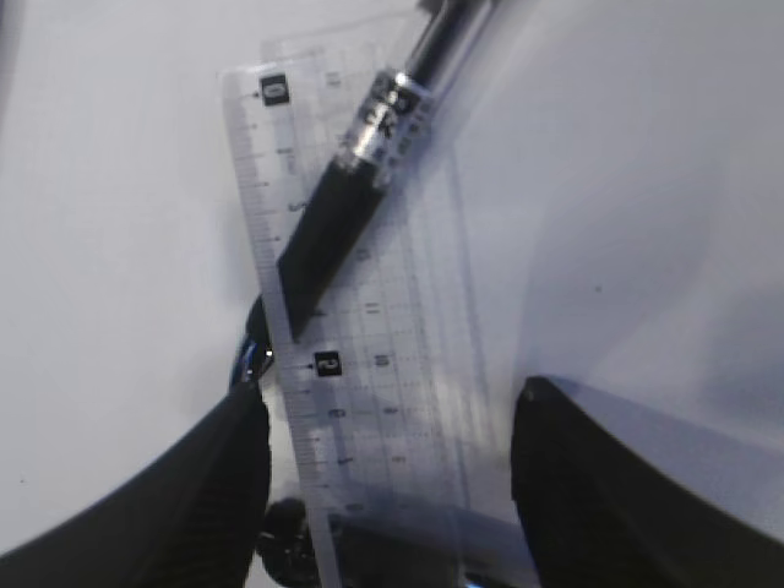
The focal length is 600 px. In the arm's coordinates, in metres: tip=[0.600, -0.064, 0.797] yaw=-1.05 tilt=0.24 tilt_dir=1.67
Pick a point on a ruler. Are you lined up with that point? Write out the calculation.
Ruler: at (385, 425)
Spot straight below the gripper: (388, 396)
Gap right in the image ≈ 0.000 m
Gap up in the image ≈ -0.004 m
Image right, in the arm's axes = (cos(yaw), sin(yaw)) = (cos(-1.05), sin(-1.05)) = (0.498, -0.867)
Image up, in the arm's axes = (-sin(yaw), cos(yaw)) = (0.867, 0.498)
Move = gap right · image right + gap up · image up = 0.000 · (0.498, -0.867) + (-0.004) · (0.867, 0.498) = (-0.003, -0.002) m
New position = tip + move = (0.600, -0.064) + (-0.003, -0.002) = (0.597, -0.066) m
Length of the move = √((-0.003)² + (-0.002)²) = 0.004 m
Lined up (within 0.02 m)? 0.004 < 0.02, so yes
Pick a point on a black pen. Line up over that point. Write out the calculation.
Black pen: at (398, 107)
Spot straight below the gripper: (388, 396)
Gap right in the image ≈ 0.001 m
Gap up in the image ≈ 0.057 m
Image right, in the arm's axes = (cos(yaw), sin(yaw)) = (cos(-1.05), sin(-1.05)) = (0.498, -0.867)
Image up, in the arm's axes = (-sin(yaw), cos(yaw)) = (0.867, 0.498)
Move = gap right · image right + gap up · image up = 0.001 · (0.498, -0.867) + 0.057 · (0.867, 0.498) = (0.050, 0.028) m
New position = tip + move = (0.600, -0.064) + (0.050, 0.028) = (0.650, -0.036) m
Length of the move = √(0.050² + 0.028²) = 0.057 m
Lined up already (within 0.02 m)? 0.057 ≥ 0.02, so no
